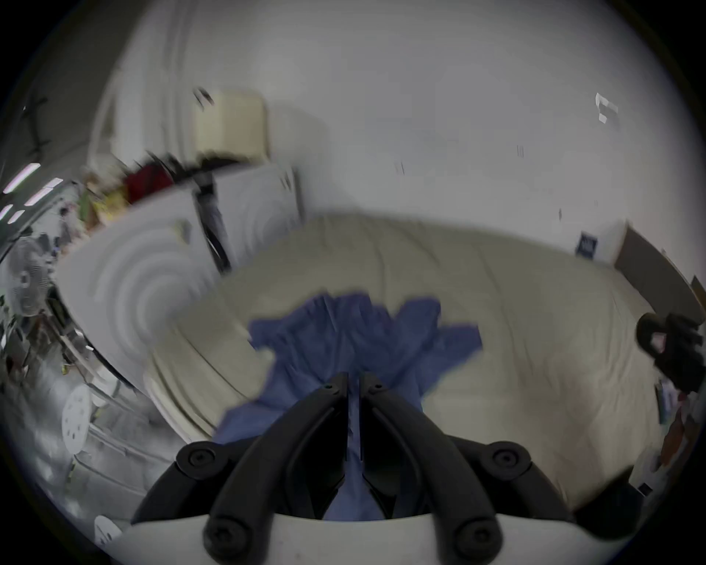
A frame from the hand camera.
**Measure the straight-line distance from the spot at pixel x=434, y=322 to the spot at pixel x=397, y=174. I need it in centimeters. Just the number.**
90.6

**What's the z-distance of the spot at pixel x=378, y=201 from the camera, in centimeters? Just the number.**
114.1

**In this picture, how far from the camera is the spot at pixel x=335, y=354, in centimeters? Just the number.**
37.5

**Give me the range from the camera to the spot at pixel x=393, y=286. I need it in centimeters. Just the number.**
53.7

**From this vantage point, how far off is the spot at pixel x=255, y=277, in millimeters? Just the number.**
597

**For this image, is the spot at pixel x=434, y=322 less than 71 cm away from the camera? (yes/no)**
yes

